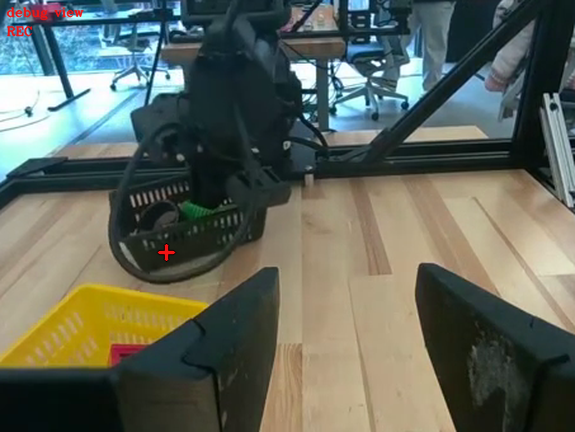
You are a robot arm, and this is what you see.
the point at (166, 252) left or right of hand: Left
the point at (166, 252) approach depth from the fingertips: 27.8 cm
